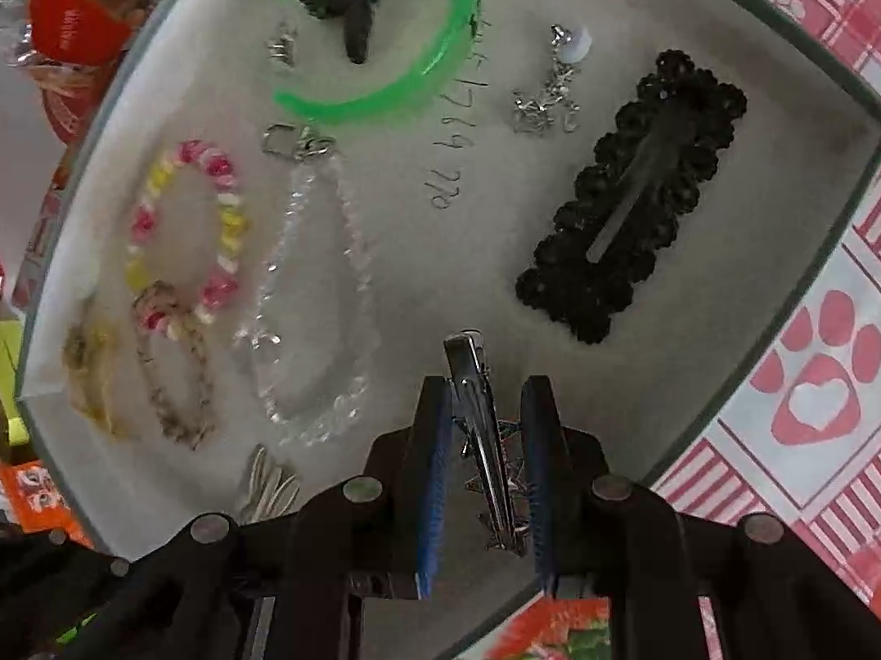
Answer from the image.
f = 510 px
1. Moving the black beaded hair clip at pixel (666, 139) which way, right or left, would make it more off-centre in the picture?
right
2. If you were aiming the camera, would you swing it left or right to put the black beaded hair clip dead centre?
right
